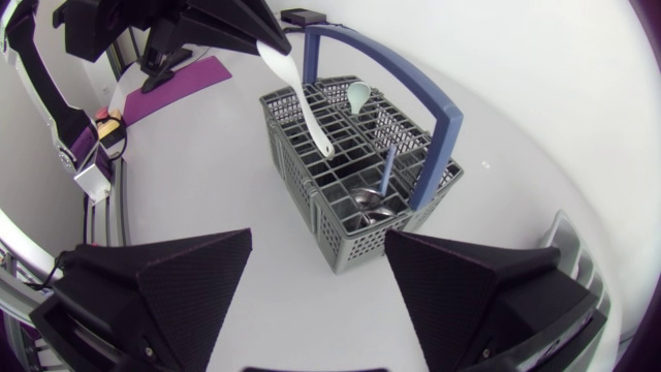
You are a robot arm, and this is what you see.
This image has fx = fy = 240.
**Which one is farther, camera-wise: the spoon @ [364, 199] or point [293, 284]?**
point [293, 284]

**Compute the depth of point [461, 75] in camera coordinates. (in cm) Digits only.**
58.9

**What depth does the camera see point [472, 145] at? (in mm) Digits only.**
419

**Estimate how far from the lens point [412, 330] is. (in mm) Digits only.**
214

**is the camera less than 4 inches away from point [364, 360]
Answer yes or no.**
No

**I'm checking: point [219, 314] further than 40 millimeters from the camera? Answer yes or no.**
Yes

